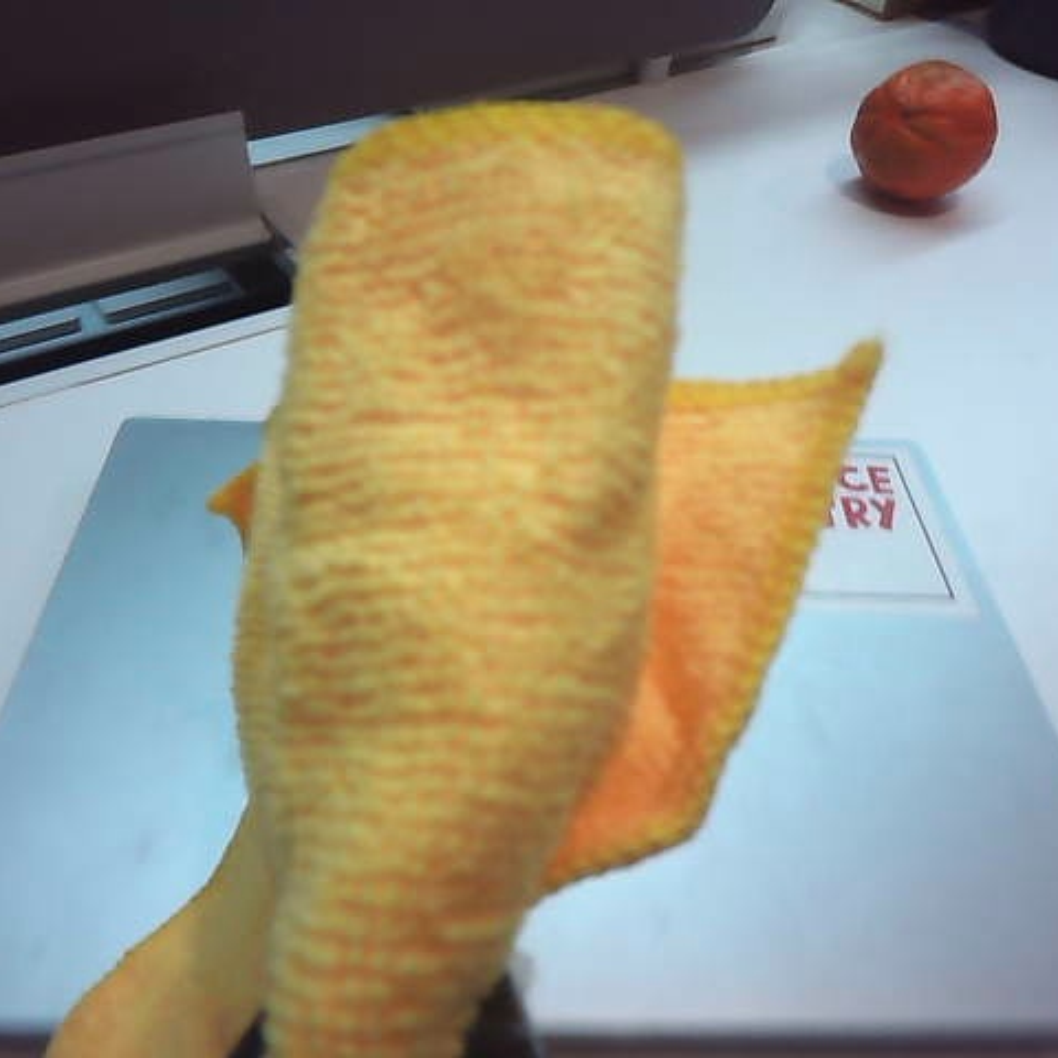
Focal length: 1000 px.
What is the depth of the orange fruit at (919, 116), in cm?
55.5
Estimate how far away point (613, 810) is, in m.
0.092
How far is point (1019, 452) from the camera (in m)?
0.441
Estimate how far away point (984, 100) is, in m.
0.557
